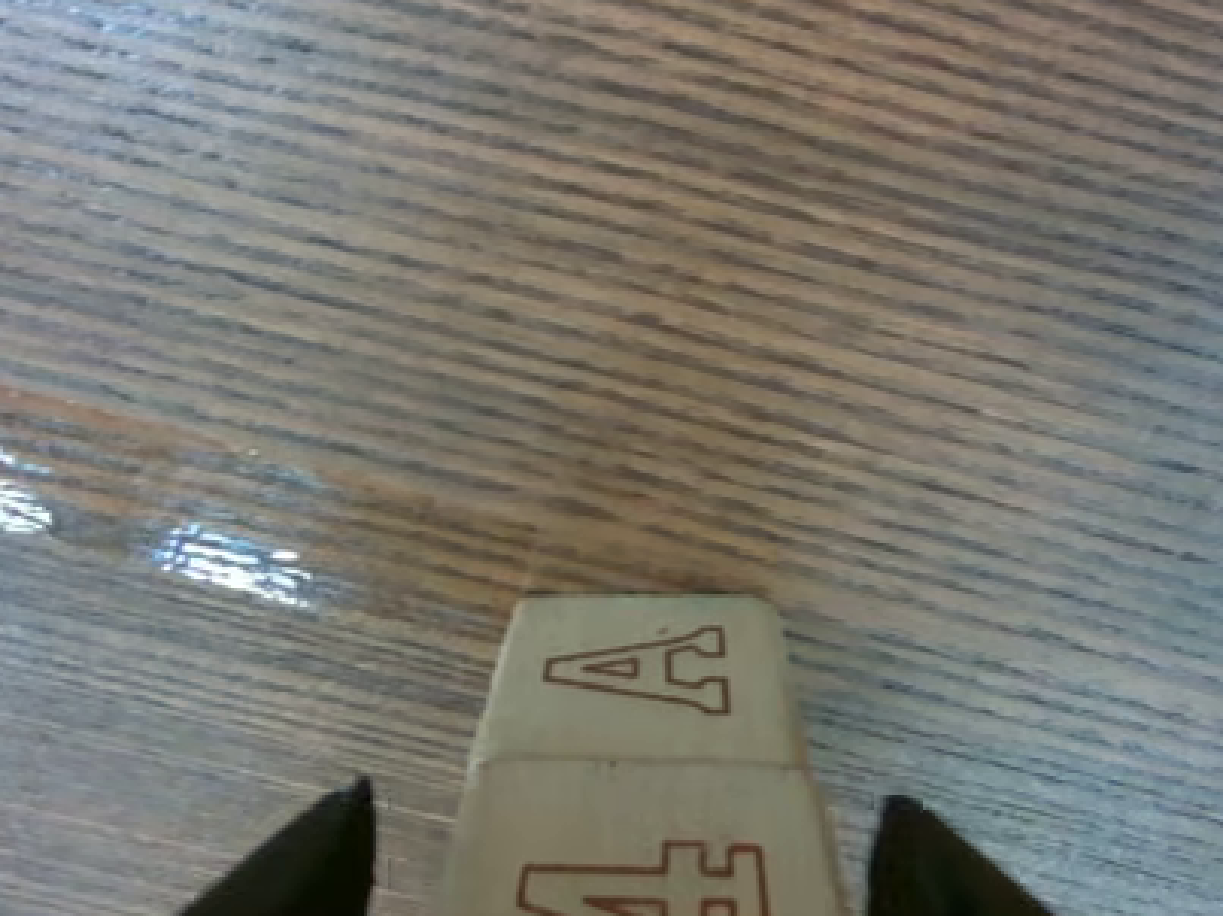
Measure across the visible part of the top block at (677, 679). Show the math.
Actual size ≈ 2.8 cm
Edges: (496, 678), (788, 681)
Size in pixels = √((788 - 496)² + (681 - 678)²) = 292 px
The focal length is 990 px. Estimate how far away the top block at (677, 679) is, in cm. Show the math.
Depth = focal length × actual size / size in pixels = 990 × 2.8 / 292 = 9.5 cm
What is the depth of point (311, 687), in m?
0.119
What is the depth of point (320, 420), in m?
0.106
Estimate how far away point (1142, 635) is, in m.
0.111
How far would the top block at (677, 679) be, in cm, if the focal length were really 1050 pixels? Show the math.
Depth = focal length × actual size / size in pixels = 1050 × 2.8 / 292 = 10.1 cm
